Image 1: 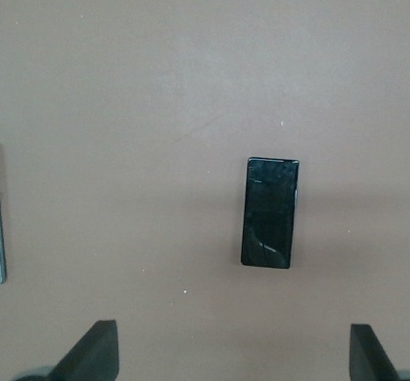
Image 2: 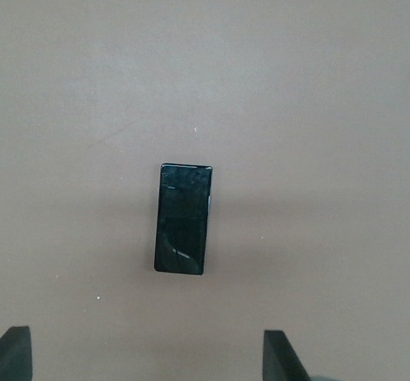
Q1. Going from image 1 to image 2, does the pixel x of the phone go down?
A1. yes

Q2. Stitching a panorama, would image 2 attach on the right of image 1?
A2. yes

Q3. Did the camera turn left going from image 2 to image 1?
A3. yes

